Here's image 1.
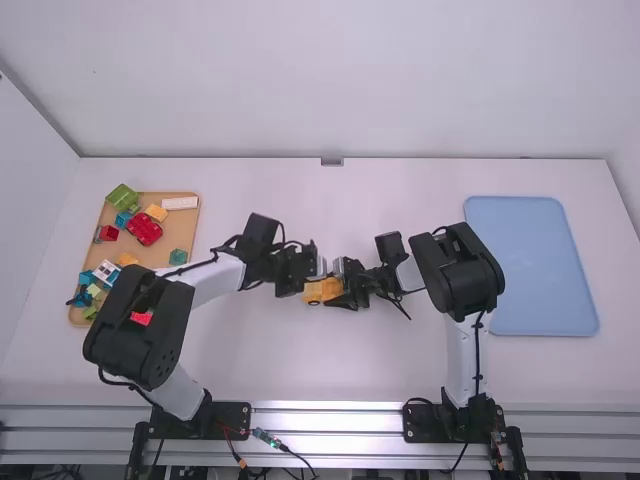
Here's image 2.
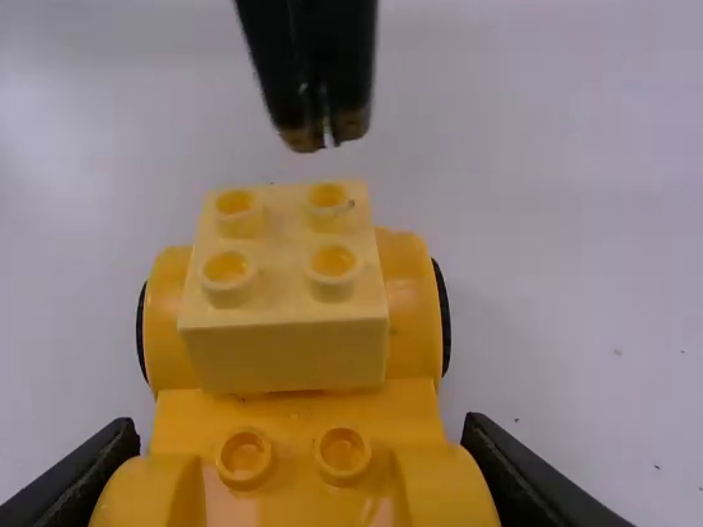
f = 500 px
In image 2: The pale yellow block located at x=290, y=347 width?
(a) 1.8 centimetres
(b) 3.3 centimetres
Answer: b
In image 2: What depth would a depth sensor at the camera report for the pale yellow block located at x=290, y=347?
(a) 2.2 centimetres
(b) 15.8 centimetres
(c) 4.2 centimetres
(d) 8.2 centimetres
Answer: d
